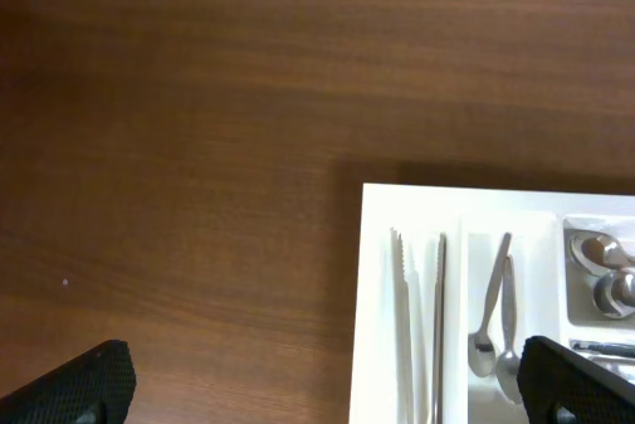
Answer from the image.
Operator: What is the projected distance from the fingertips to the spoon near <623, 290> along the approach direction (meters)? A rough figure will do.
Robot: The spoon near <623, 290> is 0.23 m ahead.
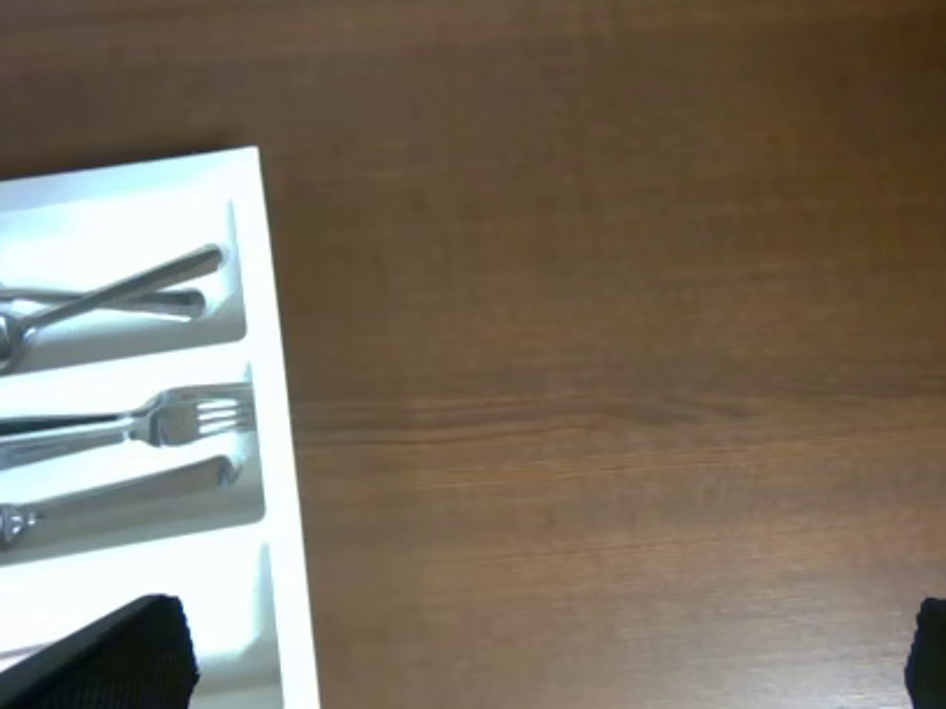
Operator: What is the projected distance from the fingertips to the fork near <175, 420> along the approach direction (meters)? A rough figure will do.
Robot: The fork near <175, 420> is 0.32 m ahead.
